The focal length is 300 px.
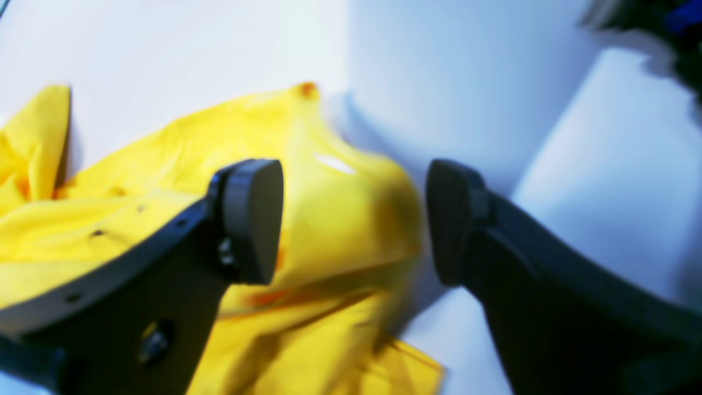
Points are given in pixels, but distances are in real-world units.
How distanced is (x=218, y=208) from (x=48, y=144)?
36.8 centimetres

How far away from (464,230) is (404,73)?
20.6 centimetres

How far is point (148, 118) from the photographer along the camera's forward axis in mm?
306

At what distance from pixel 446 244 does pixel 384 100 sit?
185 mm

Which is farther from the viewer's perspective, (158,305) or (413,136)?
(413,136)

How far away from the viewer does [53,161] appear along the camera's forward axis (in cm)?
30.9

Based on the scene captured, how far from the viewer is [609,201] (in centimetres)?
19.8

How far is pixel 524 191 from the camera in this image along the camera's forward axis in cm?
21.1

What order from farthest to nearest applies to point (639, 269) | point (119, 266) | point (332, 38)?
point (332, 38)
point (639, 269)
point (119, 266)

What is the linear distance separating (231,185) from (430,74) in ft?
0.70

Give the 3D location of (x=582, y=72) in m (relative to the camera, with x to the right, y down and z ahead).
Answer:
(0.169, -0.092, 0.219)

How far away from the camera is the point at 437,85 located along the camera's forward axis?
9.53 inches

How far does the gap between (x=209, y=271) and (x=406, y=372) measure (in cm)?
17.6

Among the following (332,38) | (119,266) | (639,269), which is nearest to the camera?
(119,266)

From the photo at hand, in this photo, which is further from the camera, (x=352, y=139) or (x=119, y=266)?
(x=352, y=139)

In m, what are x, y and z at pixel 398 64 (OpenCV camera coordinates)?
(0.040, -0.113, 0.254)

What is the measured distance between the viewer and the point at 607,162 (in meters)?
0.20

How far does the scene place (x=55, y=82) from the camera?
1.155 ft

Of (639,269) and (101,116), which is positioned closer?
(639,269)

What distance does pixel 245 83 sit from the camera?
0.29 m

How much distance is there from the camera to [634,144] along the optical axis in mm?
201

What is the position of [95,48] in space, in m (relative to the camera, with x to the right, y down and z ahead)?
(-0.301, -0.176, 0.349)

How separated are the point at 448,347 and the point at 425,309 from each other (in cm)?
2.8
